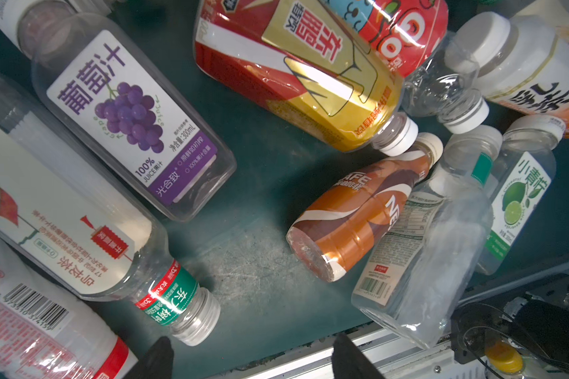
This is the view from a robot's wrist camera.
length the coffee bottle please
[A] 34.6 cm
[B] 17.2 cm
[B]
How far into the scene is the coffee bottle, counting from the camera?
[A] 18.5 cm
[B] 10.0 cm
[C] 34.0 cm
[A]
